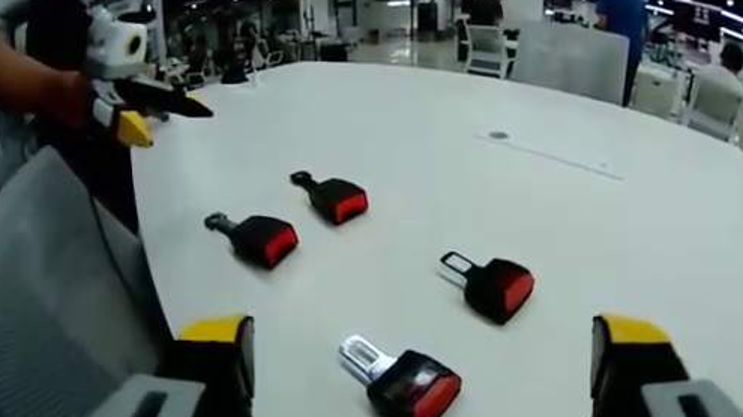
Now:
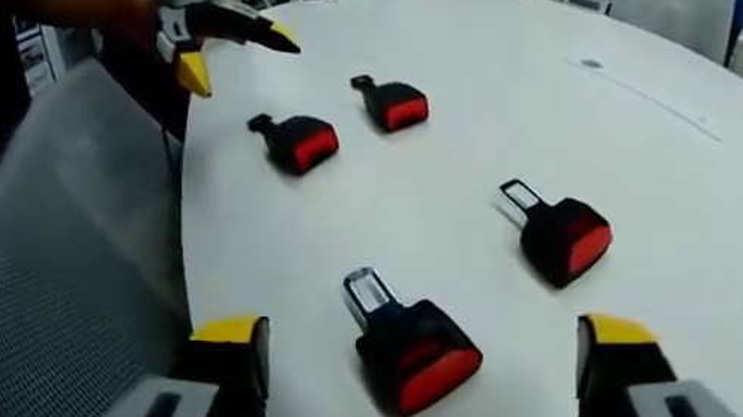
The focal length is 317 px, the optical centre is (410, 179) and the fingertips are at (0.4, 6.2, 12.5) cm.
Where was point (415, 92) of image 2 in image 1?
[354, 188]
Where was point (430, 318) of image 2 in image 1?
[416, 361]
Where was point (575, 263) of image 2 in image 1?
[510, 304]
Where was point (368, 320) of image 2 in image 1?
[367, 374]
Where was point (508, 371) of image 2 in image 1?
[480, 390]
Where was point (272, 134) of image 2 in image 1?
[235, 233]
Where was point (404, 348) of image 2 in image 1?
[404, 384]
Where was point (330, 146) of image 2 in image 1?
[292, 242]
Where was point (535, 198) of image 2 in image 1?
[469, 264]
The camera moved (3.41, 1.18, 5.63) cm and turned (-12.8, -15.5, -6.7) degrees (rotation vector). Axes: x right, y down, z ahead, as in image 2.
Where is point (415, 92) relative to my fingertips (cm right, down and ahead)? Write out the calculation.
Match in image 1: (354, 188)
Lens distortion: small
Without the rotation = (354, 188) rotated by (12.8, 15.5, 6.7) degrees = (444, 115)
Parallax in x = 444 - 415 = 29 px
Pixels from centre = 444 - 410 = 34 px
Depth = (focal length * move right - pixels from centre * move ahead) / parallax = (317 * 3.41 - 34 * 5.63) / 29 = (1080.97 - 191.42) / 29 = 889.55 / 29 = 30.7 cm
Right of the camera: about 0.4 cm
Down from the camera: about -8.7 cm
Offset = (right, down, depth) - fingertips = (0.4, -8.7, 30.7) - (0.4, 6.2, 12.5) = (0.0, -14.9, 18.2) cm
Would the fingertips close on that exact spot? no
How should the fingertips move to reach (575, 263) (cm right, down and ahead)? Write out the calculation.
Match in image 1: (510, 304)
Lens distortion: too large to triangulate
Depth by eye: about 15.8 cm
Right of the camera: about 9.3 cm
Down from the camera: about 4.7 cm
Offset = (right, down, depth) - fingertips = (9.3, 4.7, 15.8) - (0.4, 6.2, 12.5) = (8.9, -1.5, 3.3) cm
Would the fingertips close on that exact spot? no
